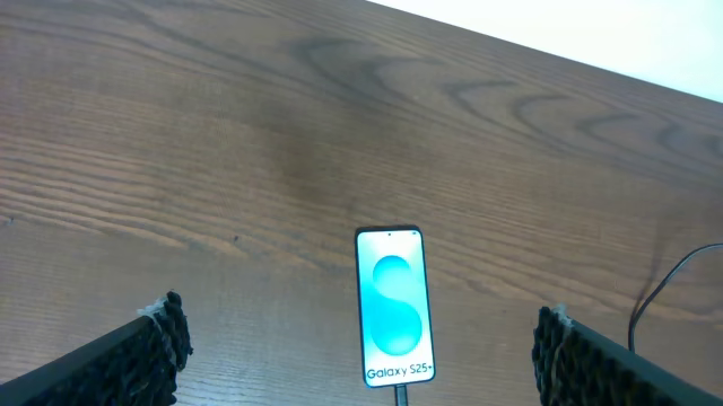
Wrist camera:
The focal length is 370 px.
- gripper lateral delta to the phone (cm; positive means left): -3.3
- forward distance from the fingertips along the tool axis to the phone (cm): 21.8
